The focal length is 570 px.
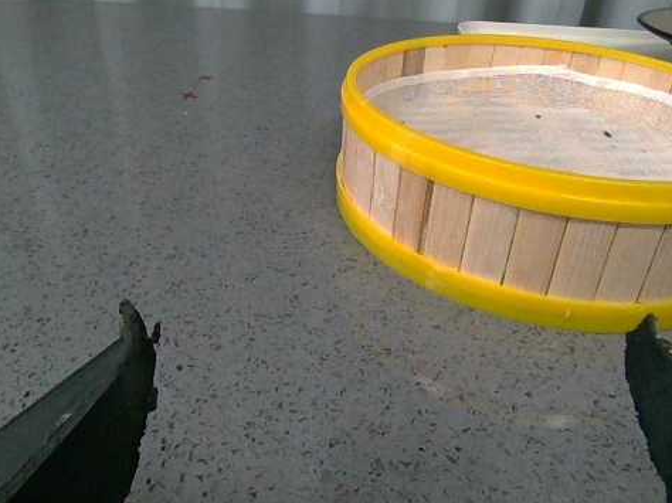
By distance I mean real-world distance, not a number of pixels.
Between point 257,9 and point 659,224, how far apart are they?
0.646 meters

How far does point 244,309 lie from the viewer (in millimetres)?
231

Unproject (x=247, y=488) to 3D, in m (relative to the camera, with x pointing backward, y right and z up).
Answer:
(-0.167, -0.026, -0.069)

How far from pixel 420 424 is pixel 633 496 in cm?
6.5

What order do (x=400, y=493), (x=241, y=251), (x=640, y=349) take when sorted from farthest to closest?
(x=241, y=251)
(x=400, y=493)
(x=640, y=349)

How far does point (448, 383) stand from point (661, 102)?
0.253 metres

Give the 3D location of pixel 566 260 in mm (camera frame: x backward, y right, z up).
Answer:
(-213, 87, -3)

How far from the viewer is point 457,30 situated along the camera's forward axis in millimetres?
681

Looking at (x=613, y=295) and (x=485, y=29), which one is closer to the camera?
(x=613, y=295)

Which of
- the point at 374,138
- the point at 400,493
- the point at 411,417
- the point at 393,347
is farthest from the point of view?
the point at 374,138

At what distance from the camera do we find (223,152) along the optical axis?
1.174ft

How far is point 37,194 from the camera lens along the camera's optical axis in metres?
0.302

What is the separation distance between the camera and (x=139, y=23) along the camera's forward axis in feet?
2.141

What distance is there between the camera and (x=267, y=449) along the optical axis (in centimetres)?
17.8

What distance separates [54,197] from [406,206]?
191 mm

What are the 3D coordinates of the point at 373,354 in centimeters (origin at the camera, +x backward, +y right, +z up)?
(-21.4, 1.4, -3.9)

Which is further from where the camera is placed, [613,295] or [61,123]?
[61,123]

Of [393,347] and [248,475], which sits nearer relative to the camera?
[248,475]

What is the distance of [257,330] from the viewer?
0.221m

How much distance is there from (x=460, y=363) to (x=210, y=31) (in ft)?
1.798

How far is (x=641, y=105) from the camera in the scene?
1.152 feet

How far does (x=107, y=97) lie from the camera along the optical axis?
1.423ft

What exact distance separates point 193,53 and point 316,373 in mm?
446
